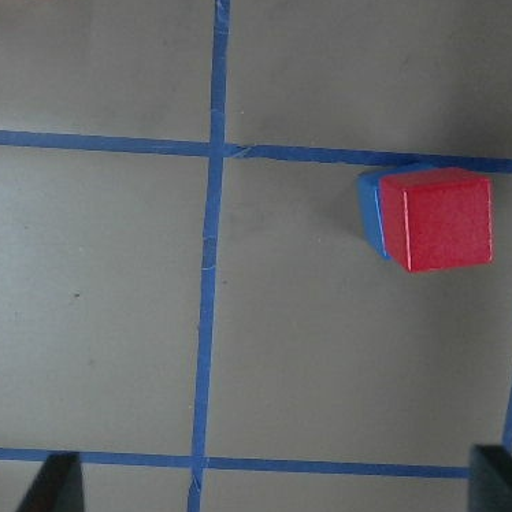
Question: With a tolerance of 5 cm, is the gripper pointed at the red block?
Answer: no

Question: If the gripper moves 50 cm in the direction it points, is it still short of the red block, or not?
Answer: no

